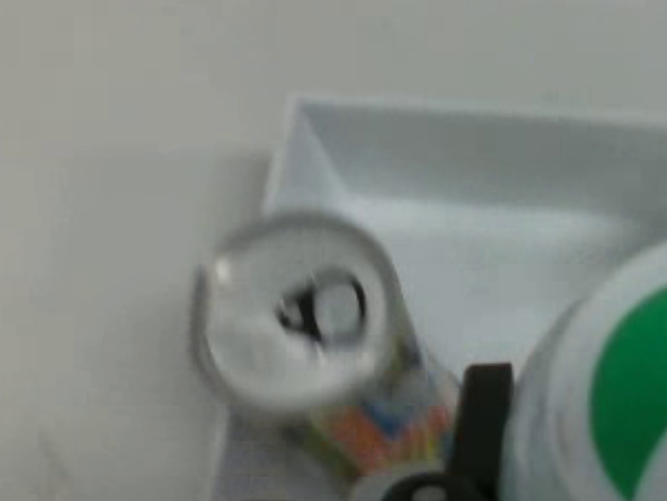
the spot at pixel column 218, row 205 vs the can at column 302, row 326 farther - The spot at pixel column 218, row 205
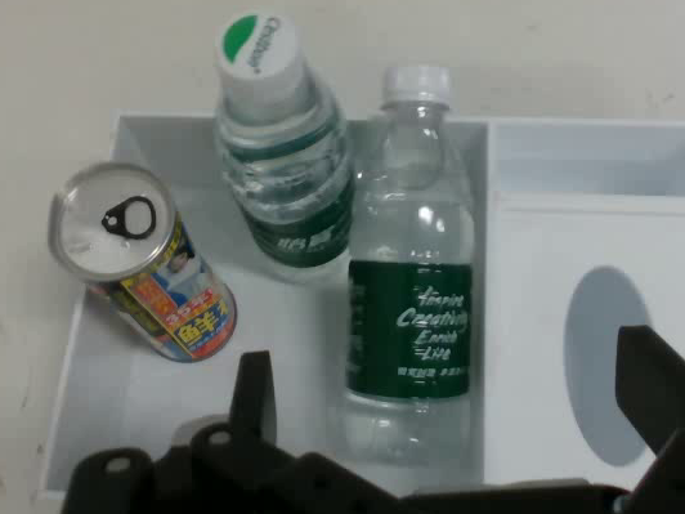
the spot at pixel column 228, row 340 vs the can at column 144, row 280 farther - The spot at pixel column 228, row 340
